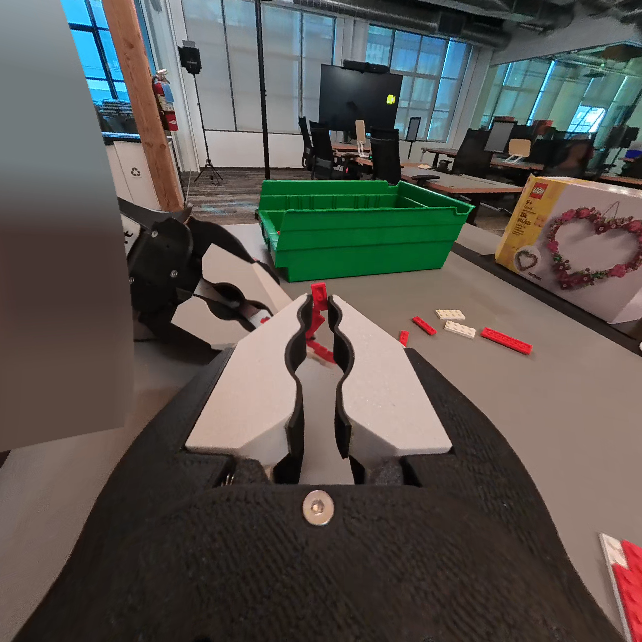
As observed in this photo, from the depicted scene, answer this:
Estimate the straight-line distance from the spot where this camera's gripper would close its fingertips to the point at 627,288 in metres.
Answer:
0.406

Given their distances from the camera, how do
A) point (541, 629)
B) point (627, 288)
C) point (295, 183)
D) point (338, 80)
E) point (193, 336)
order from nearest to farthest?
point (541, 629) < point (193, 336) < point (627, 288) < point (295, 183) < point (338, 80)

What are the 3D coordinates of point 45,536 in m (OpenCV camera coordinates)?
(-0.148, 0.116, 0.145)

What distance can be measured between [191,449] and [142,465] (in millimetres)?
10

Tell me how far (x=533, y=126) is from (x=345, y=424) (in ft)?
20.133

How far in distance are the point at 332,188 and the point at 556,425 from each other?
482 mm

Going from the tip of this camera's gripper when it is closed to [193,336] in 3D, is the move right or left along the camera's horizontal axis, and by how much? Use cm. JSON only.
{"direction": "left", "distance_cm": 8.6}

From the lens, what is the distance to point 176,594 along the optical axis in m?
0.041

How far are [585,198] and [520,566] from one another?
18.94 inches

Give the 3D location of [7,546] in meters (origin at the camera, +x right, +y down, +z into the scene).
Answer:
(-0.164, 0.118, 0.141)

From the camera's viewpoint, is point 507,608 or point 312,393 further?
point 312,393

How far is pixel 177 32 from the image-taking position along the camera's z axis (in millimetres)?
4907

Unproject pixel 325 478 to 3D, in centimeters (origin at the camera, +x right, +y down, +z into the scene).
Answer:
(0.3, 10.3, 17.6)

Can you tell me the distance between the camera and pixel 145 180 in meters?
3.063

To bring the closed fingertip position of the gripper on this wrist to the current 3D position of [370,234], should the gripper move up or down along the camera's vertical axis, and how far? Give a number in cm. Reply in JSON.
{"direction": "up", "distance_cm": 10.5}

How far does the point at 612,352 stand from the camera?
0.298 meters

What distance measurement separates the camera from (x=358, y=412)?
0.073m

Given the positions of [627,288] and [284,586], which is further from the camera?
[627,288]

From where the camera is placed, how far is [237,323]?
0.173 meters

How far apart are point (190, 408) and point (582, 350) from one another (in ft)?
1.298

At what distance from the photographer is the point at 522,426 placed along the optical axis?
8.48 inches

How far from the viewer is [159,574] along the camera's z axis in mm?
43

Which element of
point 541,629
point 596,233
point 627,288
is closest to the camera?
point 541,629

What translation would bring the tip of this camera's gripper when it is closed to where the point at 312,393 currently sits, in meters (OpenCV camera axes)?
(-0.007, 0.076, 0.079)

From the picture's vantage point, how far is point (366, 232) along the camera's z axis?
0.368m

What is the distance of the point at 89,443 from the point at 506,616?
0.242 meters

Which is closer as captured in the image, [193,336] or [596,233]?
[193,336]
